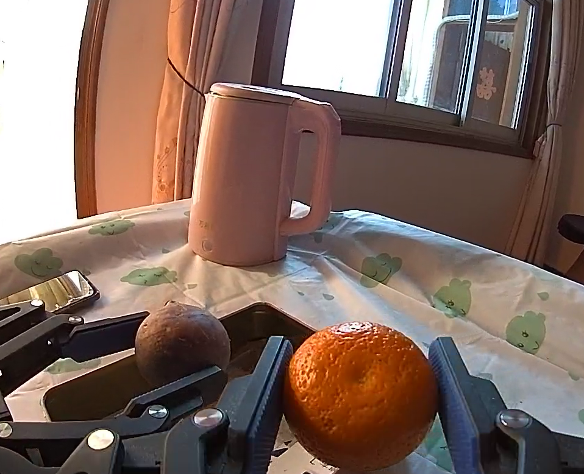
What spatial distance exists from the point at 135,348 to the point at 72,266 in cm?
30.5

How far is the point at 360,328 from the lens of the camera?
0.345ft

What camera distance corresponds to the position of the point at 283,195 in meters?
0.463

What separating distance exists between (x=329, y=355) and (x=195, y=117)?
3.270ft

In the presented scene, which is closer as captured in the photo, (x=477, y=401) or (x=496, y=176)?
(x=477, y=401)

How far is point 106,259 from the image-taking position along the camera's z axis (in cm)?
43.4

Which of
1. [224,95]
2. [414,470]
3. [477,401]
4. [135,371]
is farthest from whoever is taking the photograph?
[224,95]

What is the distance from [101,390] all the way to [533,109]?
245.1cm

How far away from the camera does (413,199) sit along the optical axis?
1624 millimetres

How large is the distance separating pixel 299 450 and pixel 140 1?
112.3 centimetres

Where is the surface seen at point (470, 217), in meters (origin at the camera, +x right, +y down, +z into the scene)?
(0.962, -0.110, 1.862)

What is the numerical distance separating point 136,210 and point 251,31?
776mm

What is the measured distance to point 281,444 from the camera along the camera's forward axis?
0.729ft

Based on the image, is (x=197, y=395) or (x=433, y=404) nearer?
(x=433, y=404)

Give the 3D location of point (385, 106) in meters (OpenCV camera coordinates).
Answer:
(0.373, -0.546, 1.453)

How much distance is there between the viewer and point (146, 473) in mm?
66

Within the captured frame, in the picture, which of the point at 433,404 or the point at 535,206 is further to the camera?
the point at 535,206

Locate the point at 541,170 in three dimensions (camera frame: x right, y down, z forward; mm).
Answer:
(1493, -423, 1888)

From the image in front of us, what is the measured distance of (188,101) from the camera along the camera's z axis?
959 mm

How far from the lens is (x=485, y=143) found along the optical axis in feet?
5.653

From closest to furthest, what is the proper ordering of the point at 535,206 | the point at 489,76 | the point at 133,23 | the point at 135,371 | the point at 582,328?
the point at 135,371, the point at 582,328, the point at 133,23, the point at 489,76, the point at 535,206

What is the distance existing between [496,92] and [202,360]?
2.220 m

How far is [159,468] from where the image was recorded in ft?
0.219
